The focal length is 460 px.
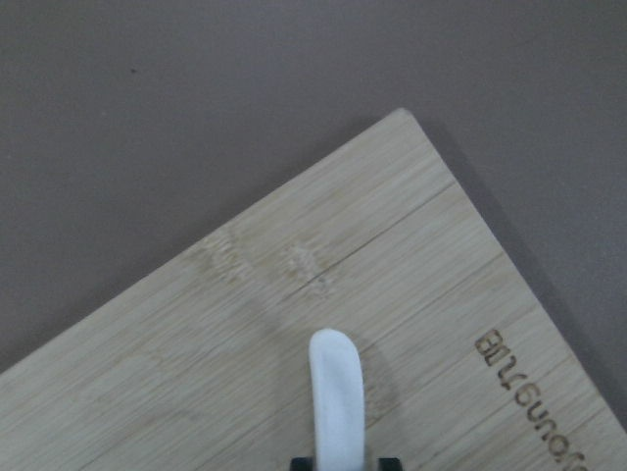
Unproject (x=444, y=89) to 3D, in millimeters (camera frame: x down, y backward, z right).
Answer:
(-59, -183, 52)

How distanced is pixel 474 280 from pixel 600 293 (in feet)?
0.201

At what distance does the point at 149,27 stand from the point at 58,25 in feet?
0.113

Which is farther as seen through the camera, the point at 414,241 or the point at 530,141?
the point at 530,141

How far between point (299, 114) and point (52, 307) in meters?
0.118

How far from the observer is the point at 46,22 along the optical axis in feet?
0.570

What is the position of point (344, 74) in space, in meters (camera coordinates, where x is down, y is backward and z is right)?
(-0.065, -0.180, 0.012)

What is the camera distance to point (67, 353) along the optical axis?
6.07 inches

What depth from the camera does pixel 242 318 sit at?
158 mm

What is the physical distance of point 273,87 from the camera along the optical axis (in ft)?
0.585

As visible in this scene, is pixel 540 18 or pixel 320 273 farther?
pixel 540 18

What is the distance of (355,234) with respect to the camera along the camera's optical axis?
16.2cm

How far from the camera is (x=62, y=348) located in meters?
0.154

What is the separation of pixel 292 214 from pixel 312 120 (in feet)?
0.139

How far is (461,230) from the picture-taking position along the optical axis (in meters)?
0.164

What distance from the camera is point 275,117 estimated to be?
0.178 meters

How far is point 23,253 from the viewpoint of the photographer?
16.9cm

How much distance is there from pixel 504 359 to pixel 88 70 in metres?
0.188

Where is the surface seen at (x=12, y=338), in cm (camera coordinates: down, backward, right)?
(3.7, -16.8, -11.1)

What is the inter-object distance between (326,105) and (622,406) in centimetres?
16.8

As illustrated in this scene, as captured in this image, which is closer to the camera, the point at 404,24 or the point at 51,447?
the point at 51,447
